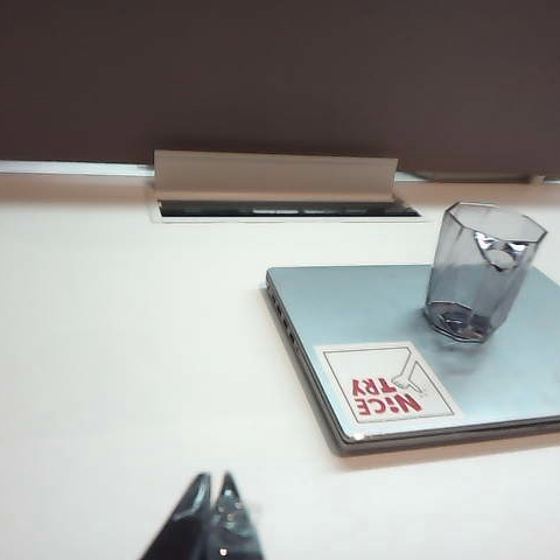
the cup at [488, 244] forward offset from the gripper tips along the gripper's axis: 31.3 centimetres.
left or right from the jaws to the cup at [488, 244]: Right.
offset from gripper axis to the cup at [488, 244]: 17.9 centimetres right, 9.6 centimetres down.
